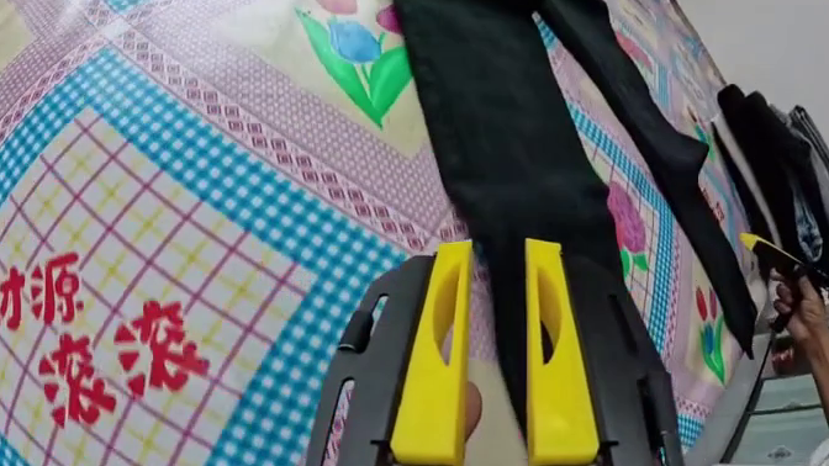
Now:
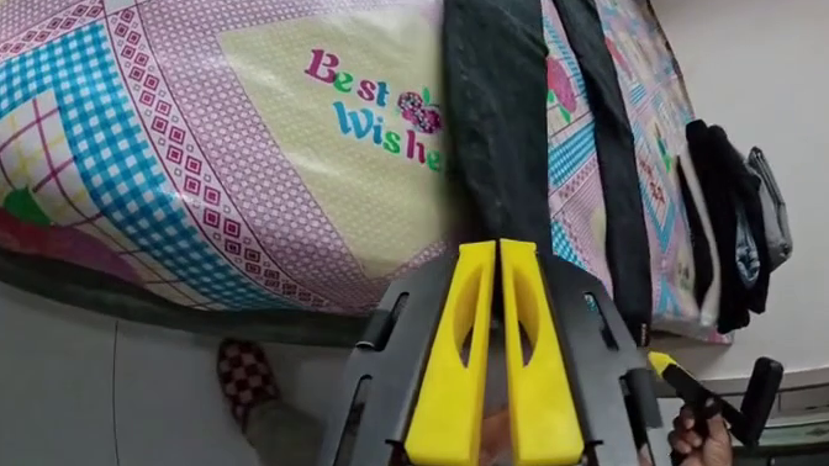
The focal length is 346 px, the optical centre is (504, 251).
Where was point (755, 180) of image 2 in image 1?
[804, 146]
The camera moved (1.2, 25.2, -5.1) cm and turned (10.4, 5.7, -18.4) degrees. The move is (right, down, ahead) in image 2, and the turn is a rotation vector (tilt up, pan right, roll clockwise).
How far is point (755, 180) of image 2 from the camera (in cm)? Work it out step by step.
In image 1: (804, 146)
Lens distortion: too large to triangulate
Depth by eye ≈ 66.5 cm
